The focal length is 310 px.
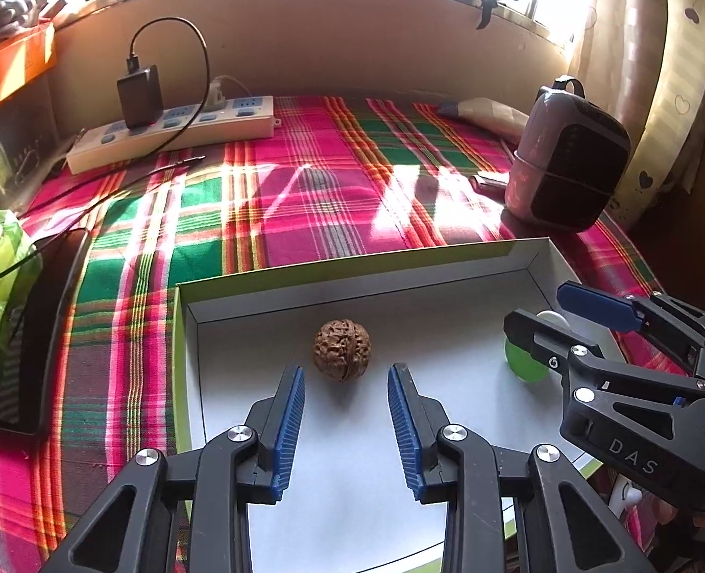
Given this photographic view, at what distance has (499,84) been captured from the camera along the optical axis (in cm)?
44.5

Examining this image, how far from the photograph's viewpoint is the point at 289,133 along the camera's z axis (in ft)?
1.01

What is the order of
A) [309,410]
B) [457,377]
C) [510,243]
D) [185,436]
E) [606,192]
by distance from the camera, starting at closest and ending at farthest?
1. [185,436]
2. [309,410]
3. [457,377]
4. [510,243]
5. [606,192]

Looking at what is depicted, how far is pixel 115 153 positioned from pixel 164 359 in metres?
0.26

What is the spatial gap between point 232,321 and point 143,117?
273 millimetres

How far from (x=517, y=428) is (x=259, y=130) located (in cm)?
33.4

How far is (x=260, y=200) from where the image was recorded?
0.749ft

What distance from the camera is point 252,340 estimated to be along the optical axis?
0.516ft

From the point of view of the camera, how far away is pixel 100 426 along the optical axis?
11.3cm

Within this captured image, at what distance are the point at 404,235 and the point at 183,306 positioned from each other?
0.507ft

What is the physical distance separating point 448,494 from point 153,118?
1.272 feet

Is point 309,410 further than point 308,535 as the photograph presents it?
Yes

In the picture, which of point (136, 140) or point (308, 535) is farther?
point (136, 140)

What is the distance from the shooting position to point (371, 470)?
12.6 centimetres

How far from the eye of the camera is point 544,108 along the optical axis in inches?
7.32

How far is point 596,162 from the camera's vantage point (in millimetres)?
194

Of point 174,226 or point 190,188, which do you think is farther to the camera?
point 190,188

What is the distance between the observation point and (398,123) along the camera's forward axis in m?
0.36

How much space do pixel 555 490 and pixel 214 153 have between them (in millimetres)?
332

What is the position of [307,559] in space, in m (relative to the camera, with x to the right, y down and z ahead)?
(-0.019, 0.117, 0.096)

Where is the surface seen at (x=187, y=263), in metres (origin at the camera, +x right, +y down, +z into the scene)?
(-0.106, -0.015, 0.183)

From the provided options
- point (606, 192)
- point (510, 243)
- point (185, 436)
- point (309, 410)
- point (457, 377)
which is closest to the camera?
point (185, 436)

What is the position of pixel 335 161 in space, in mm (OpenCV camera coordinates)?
(-15, -117, 278)
